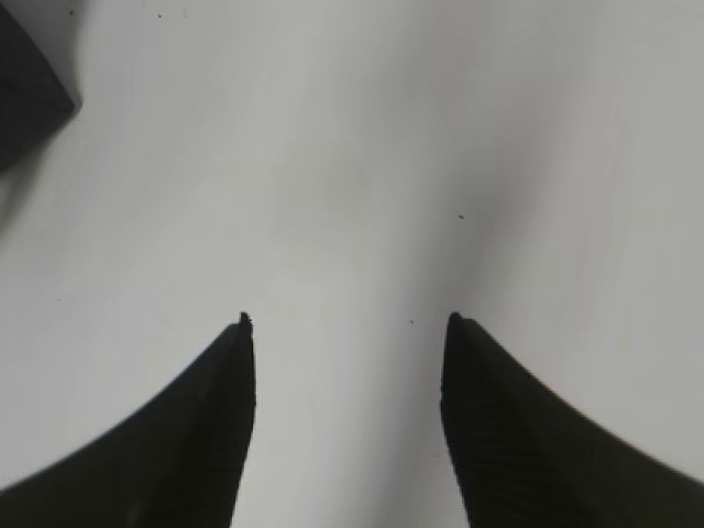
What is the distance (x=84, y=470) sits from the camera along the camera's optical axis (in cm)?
6.8

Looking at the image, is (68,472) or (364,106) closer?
(68,472)

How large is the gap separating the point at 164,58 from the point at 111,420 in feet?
0.707

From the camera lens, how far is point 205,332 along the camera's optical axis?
0.323 metres

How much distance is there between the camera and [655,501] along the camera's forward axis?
6.0 cm

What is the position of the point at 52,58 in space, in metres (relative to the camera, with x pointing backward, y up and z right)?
(-0.319, 0.109, -0.177)

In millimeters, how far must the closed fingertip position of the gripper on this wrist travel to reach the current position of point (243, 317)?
212

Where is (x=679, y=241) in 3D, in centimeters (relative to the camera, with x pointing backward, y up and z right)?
(-33.9, 0.2, 20.2)

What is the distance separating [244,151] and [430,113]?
11.5cm

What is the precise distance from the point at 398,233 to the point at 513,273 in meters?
0.075

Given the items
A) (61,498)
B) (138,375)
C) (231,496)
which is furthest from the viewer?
(138,375)

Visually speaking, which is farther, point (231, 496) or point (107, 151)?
point (107, 151)

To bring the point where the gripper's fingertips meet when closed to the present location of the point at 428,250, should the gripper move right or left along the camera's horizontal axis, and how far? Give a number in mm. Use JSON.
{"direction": "right", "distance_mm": 46}

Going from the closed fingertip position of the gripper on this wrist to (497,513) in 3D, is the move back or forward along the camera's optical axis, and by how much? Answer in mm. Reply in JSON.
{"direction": "back", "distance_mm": 34}

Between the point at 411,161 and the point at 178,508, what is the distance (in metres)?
0.280

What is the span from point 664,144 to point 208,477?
348 millimetres

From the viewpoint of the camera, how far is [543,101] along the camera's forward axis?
33.6cm

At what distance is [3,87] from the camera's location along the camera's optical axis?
0.282m

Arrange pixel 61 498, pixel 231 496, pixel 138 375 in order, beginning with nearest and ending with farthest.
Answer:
pixel 61 498, pixel 231 496, pixel 138 375

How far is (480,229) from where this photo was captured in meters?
0.332

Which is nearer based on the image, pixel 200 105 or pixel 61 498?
pixel 61 498

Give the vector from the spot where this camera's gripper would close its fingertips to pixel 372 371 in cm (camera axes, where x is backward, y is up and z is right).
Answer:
(-20.7, -5.2, 1.2)

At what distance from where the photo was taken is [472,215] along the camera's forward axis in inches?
13.08

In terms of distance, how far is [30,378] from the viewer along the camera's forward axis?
31.6 centimetres

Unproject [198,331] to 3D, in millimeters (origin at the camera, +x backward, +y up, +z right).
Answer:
(-322, -52, -93)

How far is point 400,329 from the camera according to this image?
329 mm

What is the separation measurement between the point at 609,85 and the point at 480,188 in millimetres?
104
